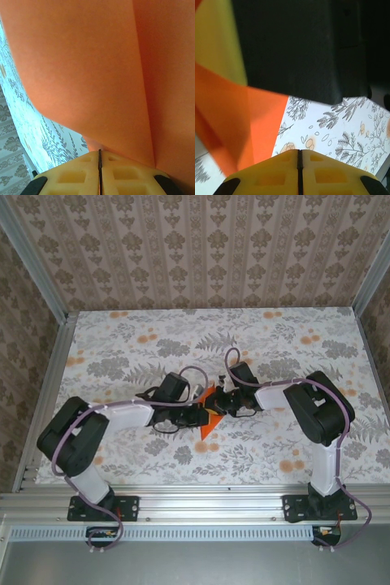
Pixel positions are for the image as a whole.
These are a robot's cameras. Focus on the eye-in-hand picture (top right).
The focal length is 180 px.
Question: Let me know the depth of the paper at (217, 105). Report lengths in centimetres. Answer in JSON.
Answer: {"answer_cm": 9.9}

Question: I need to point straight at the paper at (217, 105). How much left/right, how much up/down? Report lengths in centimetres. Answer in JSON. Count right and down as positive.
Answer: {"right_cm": -4.6, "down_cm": -2.2}

